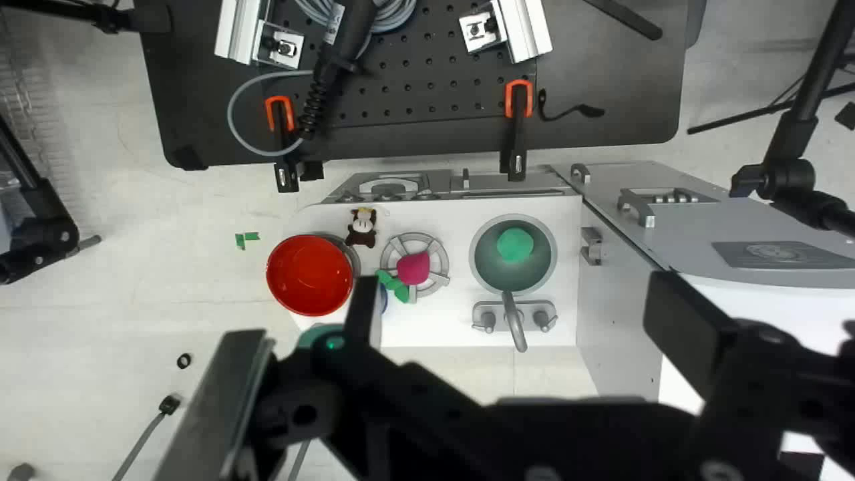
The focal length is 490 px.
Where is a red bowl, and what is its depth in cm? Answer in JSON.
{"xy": [310, 271], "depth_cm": 93.9}
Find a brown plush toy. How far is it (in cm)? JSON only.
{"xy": [361, 229], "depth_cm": 89.7}
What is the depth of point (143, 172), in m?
1.43
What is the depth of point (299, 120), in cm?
67.4
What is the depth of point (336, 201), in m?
0.95
